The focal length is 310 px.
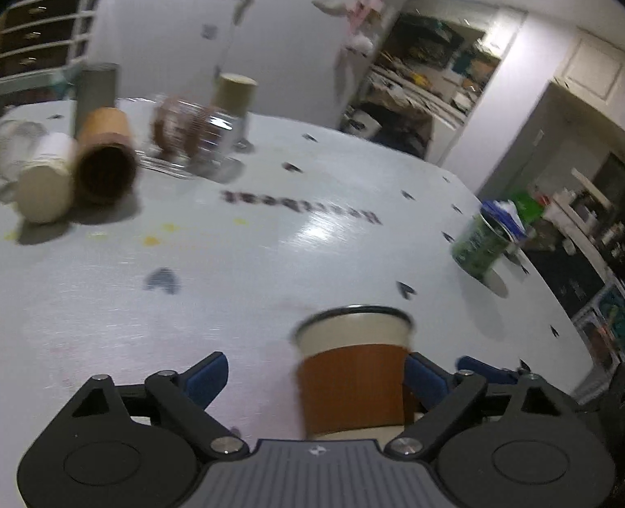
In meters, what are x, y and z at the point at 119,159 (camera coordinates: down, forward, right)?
(-0.104, 0.261, -0.199)

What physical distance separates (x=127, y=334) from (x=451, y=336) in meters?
0.31

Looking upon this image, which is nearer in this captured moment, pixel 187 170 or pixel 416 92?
pixel 187 170

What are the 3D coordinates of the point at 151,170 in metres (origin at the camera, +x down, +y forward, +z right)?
(-0.107, 0.327, -0.195)

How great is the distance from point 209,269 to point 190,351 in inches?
3.16

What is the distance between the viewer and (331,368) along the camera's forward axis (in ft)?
0.49

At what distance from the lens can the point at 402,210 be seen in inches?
19.01

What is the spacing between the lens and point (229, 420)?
165 millimetres

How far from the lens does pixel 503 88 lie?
4.921ft

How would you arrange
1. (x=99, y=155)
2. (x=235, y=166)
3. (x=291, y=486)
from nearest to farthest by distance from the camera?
(x=291, y=486) → (x=99, y=155) → (x=235, y=166)

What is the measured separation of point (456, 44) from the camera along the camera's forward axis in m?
2.26

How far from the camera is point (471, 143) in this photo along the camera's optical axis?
178.5 cm

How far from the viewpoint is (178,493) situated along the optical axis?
0.04 m

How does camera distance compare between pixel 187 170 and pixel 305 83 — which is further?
pixel 305 83

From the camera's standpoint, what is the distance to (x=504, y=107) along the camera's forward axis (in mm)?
1511

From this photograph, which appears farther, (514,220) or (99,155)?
(514,220)

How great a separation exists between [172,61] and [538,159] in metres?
2.19

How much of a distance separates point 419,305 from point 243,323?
0.20 metres

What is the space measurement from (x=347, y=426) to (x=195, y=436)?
0.10m

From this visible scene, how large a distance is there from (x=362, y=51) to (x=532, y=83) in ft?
3.94

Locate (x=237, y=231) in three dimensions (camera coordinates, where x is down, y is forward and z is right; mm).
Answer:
(-23, 299, -75)

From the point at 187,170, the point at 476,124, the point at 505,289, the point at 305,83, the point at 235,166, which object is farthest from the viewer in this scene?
the point at 476,124

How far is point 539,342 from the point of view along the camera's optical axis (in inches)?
14.64
